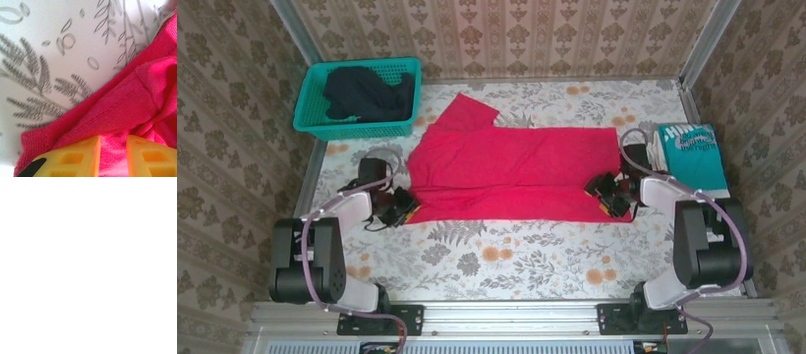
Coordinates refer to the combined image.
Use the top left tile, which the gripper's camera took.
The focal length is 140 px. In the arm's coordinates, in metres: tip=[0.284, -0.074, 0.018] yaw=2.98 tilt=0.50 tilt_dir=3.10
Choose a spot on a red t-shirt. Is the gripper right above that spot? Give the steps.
Red t-shirt: pixel (156, 96)
Where the gripper would land: (112, 141)
Gap right in the image: about 0.028 m
Gap up in the image: about 0.029 m
Image right, in the arm's axes = (cos(yaw), sin(yaw)) = (cos(2.98), sin(2.98)) = (-0.987, 0.161)
Image up, in the arm's axes = (-sin(yaw), cos(yaw)) = (-0.161, -0.987)
Move = gap right * image right + gap up * image up = 0.028 * (-0.987, 0.161) + 0.029 * (-0.161, -0.987) = (-0.032, -0.024) m
New position = tip + move = (0.284, -0.074) + (-0.032, -0.024) = (0.252, -0.098) m
Length of the move = sqrt((-0.032)^2 + (-0.024)^2) = 0.040 m
Lined up (within 0.02 m)? 0.040 >= 0.02, so no
